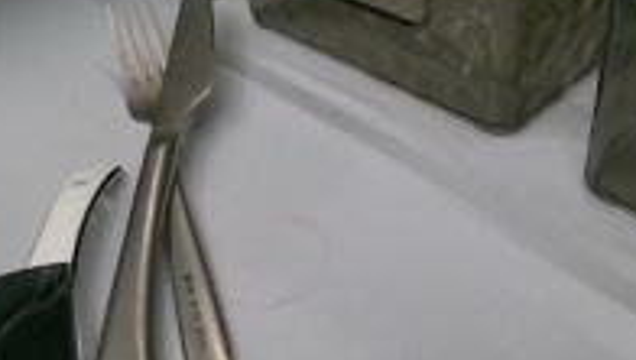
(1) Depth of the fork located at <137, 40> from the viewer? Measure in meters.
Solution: Roughly 0.338 meters.
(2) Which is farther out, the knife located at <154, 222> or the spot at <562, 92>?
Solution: The spot at <562, 92>, I'd say.
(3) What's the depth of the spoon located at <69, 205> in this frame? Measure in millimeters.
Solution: The camera is 234 millimeters from the spoon located at <69, 205>.
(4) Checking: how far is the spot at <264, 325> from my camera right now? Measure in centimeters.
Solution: I'd say 19.8 centimeters.
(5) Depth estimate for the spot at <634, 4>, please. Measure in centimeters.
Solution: Maybe 18.0 centimeters.
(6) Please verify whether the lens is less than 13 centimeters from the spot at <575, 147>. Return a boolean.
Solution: False
